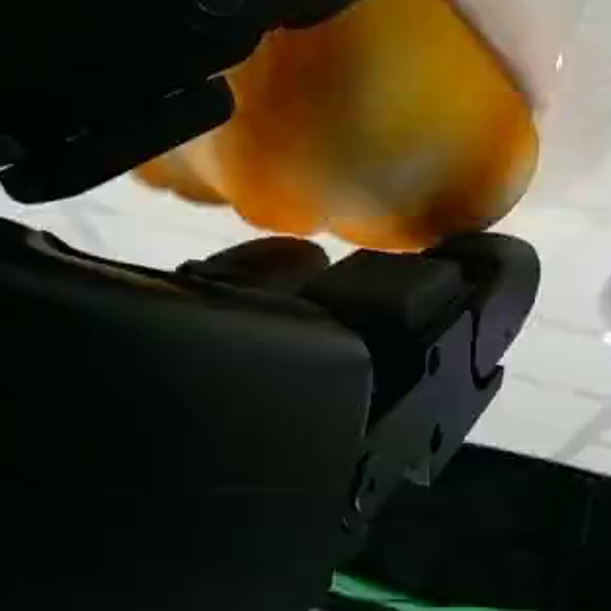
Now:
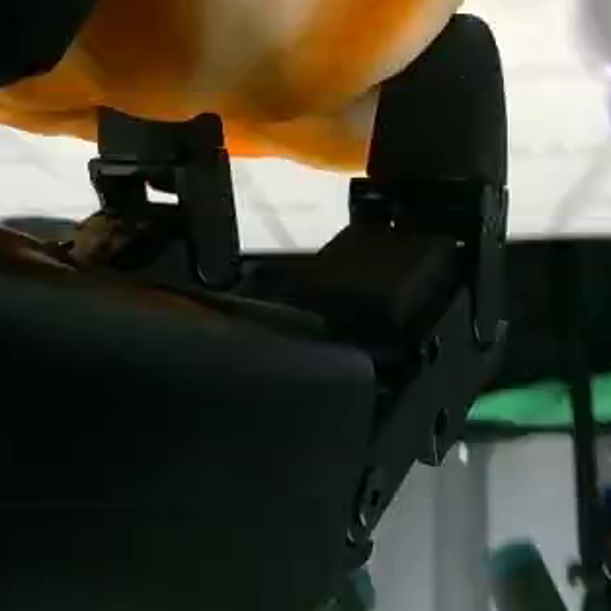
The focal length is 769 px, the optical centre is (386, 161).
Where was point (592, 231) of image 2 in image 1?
[595, 469]
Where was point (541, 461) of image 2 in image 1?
out of view
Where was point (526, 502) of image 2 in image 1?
out of view
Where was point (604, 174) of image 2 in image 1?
out of view
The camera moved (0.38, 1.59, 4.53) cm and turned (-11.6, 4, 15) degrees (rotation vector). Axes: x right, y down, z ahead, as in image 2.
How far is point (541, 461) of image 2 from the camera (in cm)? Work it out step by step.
Match in image 1: out of view, so can't triangulate
Depth ≈ 121.9 cm
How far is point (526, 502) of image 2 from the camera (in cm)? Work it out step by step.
Match in image 1: out of view, so can't triangulate
Depth ≈ 120.8 cm
